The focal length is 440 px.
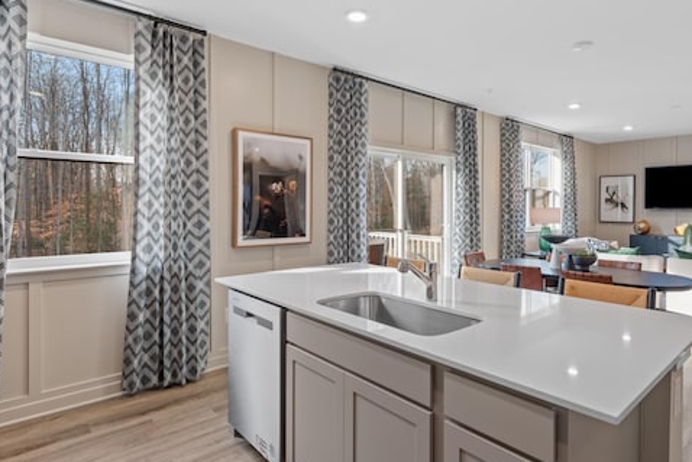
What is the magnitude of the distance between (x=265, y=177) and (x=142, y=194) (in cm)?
98

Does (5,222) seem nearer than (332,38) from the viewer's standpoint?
Yes

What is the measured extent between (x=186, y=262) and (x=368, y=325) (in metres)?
2.08

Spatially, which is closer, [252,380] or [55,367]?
[252,380]

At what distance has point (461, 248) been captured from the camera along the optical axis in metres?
5.43

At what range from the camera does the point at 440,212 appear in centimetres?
549

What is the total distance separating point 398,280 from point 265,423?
103 cm

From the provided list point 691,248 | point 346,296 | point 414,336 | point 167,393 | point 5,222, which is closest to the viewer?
point 414,336

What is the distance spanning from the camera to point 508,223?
20.0 ft

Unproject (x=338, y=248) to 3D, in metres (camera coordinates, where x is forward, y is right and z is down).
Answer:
(4.19, -0.06, 0.16)

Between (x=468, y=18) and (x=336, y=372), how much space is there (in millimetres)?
2556

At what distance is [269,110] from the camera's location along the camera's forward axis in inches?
149

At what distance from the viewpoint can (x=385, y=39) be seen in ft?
11.2

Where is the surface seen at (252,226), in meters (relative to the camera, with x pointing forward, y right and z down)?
(3.71, -0.76, -0.04)

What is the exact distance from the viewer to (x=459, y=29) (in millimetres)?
3188

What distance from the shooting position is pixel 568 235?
7424 millimetres

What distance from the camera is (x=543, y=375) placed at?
1168 millimetres

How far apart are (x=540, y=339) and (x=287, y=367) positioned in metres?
1.12

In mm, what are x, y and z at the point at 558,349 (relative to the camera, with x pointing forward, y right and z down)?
(1376, 679, 377)

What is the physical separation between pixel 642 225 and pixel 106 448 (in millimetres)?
8767

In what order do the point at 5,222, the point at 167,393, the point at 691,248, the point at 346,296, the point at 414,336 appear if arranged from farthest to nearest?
1. the point at 691,248
2. the point at 167,393
3. the point at 5,222
4. the point at 346,296
5. the point at 414,336

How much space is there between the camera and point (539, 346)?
4.61 feet

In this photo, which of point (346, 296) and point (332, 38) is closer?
point (346, 296)
